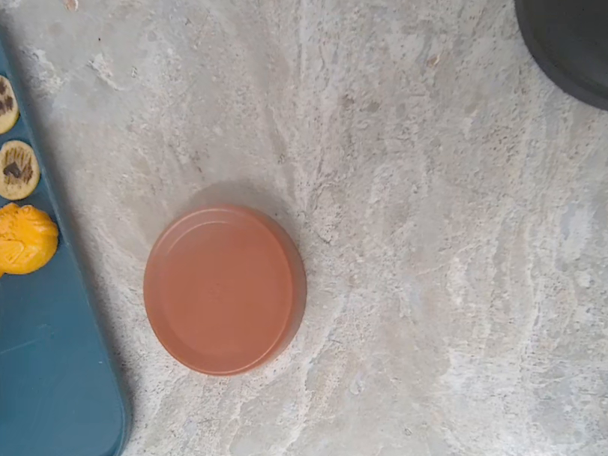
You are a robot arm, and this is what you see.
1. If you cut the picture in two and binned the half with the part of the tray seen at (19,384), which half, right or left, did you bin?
left
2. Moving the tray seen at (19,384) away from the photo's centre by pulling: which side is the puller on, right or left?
left
